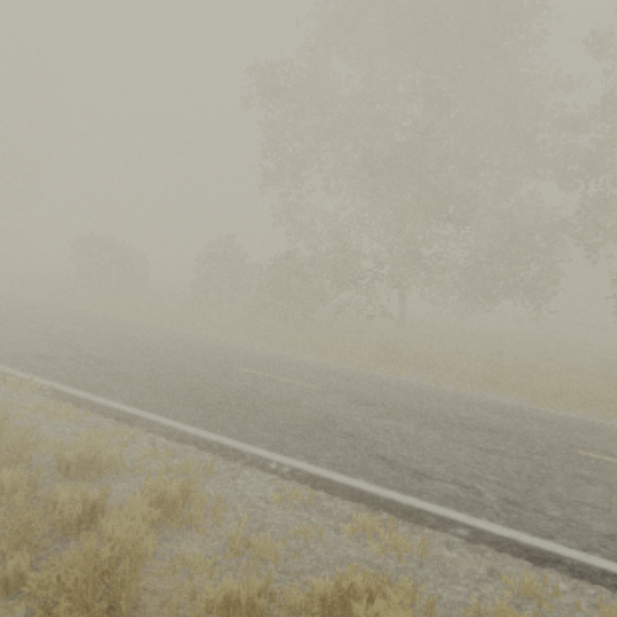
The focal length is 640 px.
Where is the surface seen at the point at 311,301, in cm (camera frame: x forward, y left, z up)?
(2460, -29, 34)

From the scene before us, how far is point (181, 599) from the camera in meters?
5.43

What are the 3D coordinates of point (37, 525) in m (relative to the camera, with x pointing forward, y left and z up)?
(6.02, 2.14, -1.74)

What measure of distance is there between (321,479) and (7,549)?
3.22 meters

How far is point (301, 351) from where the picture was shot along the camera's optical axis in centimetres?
1961

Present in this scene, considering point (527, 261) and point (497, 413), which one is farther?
point (527, 261)

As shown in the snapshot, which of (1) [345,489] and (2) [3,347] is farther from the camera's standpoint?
(2) [3,347]

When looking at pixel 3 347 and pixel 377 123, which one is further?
pixel 377 123

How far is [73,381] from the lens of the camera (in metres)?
12.0

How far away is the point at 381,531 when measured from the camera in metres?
6.68

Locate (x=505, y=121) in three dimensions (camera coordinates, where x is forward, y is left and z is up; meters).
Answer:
(26.23, -8.62, 8.17)

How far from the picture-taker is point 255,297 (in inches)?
1027

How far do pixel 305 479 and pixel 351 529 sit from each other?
1456mm

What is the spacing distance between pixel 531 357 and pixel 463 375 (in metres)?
6.72

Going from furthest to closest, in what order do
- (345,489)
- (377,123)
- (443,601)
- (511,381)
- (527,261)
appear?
(377,123) > (527,261) > (511,381) > (345,489) > (443,601)

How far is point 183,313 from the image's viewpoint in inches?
1004

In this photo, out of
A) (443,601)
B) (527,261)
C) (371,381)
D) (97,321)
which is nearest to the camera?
(443,601)

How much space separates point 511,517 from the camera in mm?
6988

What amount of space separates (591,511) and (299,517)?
10.9 ft

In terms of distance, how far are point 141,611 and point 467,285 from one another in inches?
856

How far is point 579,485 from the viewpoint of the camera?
8013 mm
